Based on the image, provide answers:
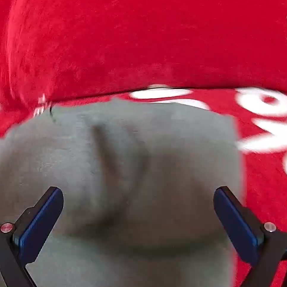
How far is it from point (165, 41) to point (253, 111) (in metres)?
0.17

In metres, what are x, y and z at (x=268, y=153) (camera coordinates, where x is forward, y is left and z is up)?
(0.164, -0.134, -0.012)

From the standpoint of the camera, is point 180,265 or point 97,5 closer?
point 180,265

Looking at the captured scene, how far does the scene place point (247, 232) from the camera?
0.07m

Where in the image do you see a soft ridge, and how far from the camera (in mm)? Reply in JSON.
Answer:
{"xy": [119, 171], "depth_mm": 173}

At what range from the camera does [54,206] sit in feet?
0.32

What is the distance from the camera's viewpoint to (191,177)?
160 millimetres

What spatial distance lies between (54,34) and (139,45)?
0.15m

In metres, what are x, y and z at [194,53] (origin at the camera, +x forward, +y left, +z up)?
(0.262, -0.083, 0.144)

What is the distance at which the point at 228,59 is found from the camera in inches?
10.25

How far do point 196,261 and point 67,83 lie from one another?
1.129 ft

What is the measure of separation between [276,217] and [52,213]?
172mm

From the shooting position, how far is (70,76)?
310 mm

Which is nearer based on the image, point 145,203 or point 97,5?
point 145,203

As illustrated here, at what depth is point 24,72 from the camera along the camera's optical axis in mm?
299

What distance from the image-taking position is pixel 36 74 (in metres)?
0.30

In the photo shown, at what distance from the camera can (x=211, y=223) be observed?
0.13 meters

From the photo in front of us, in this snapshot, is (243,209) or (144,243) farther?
(144,243)
